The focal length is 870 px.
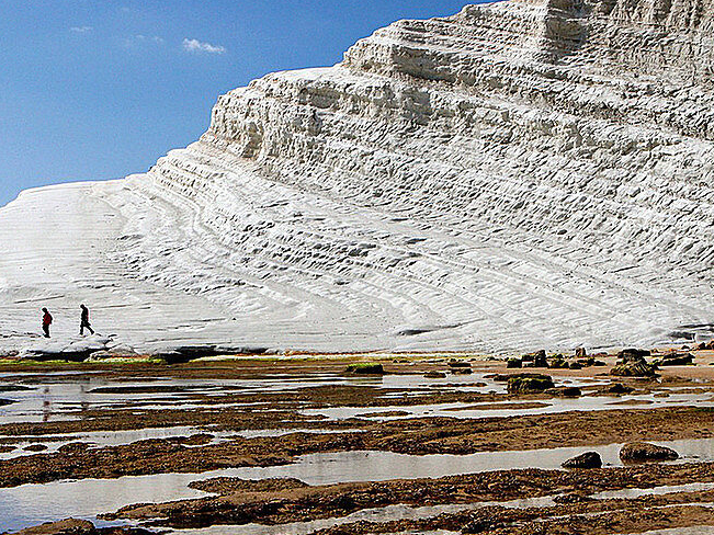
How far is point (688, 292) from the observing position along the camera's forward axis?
3675 cm

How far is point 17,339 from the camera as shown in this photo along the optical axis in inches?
1330

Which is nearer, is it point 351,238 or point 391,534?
point 391,534

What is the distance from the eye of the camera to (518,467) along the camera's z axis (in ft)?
28.1

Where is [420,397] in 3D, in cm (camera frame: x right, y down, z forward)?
(121, 246, 1650)

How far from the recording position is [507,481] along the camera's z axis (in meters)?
7.76

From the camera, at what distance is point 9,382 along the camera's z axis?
23219 millimetres

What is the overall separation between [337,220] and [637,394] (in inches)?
1290

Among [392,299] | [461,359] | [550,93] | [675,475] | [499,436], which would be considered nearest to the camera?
[675,475]

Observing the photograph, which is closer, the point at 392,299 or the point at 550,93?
the point at 392,299

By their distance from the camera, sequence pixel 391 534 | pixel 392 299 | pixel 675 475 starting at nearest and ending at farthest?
1. pixel 391 534
2. pixel 675 475
3. pixel 392 299

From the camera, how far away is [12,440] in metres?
11.2

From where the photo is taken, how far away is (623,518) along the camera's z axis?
622 cm

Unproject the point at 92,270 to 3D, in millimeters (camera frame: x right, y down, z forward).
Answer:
(-15059, 158, 50252)

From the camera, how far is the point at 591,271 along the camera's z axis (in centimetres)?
3976

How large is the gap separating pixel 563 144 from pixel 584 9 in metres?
10.9

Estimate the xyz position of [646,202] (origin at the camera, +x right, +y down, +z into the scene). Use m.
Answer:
(14.33, -3.23, 42.77)

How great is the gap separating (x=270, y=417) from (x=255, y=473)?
487 centimetres

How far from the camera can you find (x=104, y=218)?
59.2 meters

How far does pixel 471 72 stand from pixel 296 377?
33.4 m

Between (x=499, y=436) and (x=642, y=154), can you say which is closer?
(x=499, y=436)

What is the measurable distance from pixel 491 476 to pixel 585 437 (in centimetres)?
300

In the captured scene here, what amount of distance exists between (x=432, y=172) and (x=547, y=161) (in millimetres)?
6629
